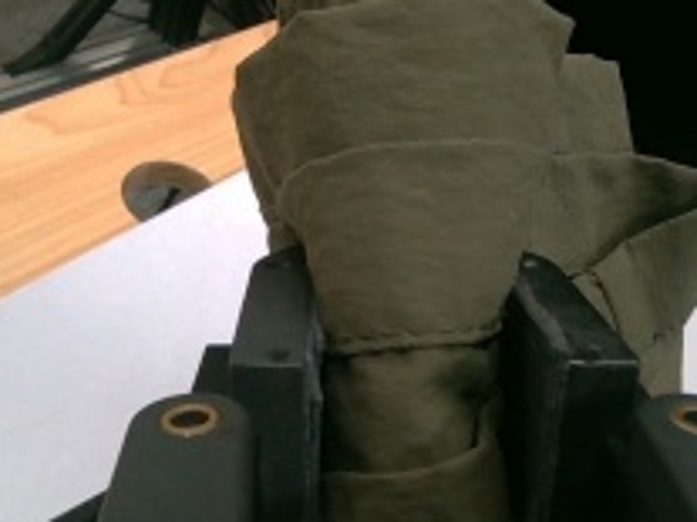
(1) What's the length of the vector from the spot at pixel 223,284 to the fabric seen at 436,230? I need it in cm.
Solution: Roughly 22.9 centimeters.
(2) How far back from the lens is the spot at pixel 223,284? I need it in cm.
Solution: Approximately 30.9 centimeters.
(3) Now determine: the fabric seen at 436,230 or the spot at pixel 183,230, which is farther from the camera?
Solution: The spot at pixel 183,230 sits farther back.
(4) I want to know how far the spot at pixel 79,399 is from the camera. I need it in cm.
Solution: Depth: 25.2 centimeters.
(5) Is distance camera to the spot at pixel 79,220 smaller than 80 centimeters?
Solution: Yes.
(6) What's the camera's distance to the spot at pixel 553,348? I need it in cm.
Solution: Looks like 7.9 centimeters.
